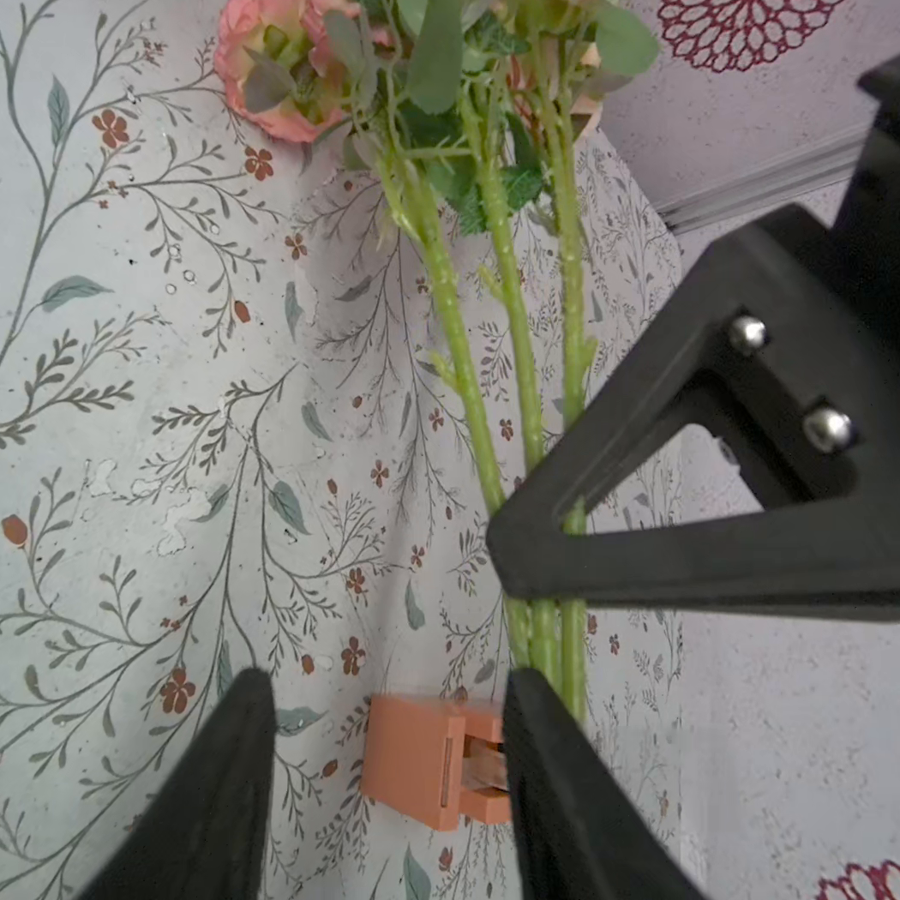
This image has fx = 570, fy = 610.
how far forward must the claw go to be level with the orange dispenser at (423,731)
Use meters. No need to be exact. 0.12m.
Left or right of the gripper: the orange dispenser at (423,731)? Right.
